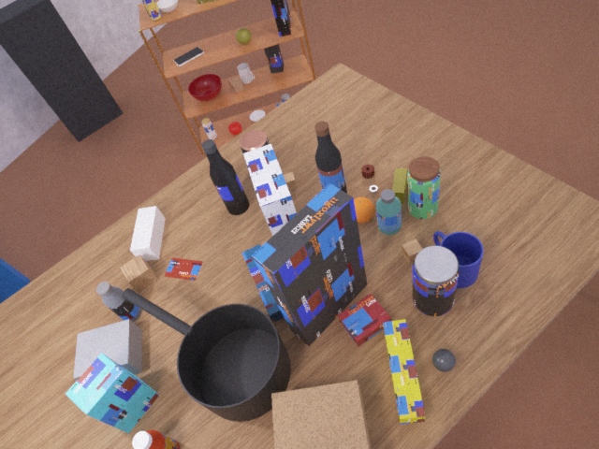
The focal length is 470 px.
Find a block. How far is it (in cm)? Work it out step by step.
Location: (148, 233)
Opposite edges: (143, 258), (152, 207)
Size in pixels = sqrt((152 - 143)^2 + (258 - 207)^2) = 52 px
Physical size: about 13.5 cm
Depth = focal length * physical size / size in pixels = 470 * 13.5 / 52 = 122.0 cm
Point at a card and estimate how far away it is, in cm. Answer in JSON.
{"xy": [183, 268], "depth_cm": 114.7}
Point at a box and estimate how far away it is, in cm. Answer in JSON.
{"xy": [112, 344], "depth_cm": 99.3}
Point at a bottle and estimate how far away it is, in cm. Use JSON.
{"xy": [226, 180], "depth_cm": 110.6}
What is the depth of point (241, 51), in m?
2.359
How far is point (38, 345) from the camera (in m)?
1.101
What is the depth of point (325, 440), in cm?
77.5
